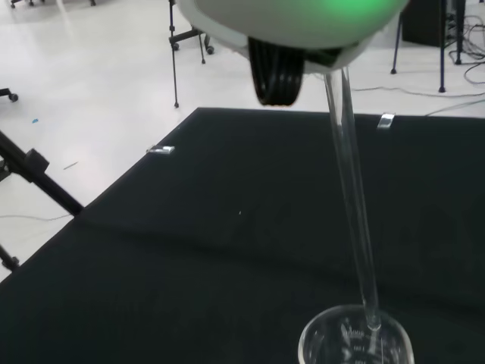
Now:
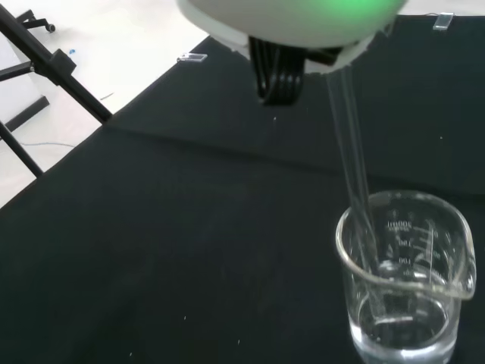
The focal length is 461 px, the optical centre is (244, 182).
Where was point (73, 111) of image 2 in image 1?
hidden
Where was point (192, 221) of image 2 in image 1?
[163, 321]
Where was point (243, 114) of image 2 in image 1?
[210, 208]
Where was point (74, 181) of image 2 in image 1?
[46, 279]
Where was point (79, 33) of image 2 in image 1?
[42, 103]
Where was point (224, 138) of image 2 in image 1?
[192, 233]
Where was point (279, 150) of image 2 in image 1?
[244, 245]
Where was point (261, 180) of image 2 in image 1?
[228, 277]
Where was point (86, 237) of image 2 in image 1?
[59, 340]
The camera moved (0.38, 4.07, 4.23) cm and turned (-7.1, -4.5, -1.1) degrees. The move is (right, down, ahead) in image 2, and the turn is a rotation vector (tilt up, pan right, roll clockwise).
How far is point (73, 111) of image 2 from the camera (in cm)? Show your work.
Match in image 1: hidden, so can't triangulate
Estimated depth ≈ 221.3 cm
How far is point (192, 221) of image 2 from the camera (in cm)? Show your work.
Match in image 1: (163, 321)
Lens distortion: small
With the camera's turn undone = (163, 321) rotated by (7.1, 4.5, 1.1) degrees = (200, 258)
Disparity in y = 258 − 221 = 37 px
Pixels from centre = 258 − 182 = 76 px
Depth = (focal length × move down − pixels from centre × move ahead) / disparity = (461 × 4.07 − 76 × 4.23) / 37 = (1876.27 − 321.48) / 37 = 1554.79 / 37 = 42.0 cm
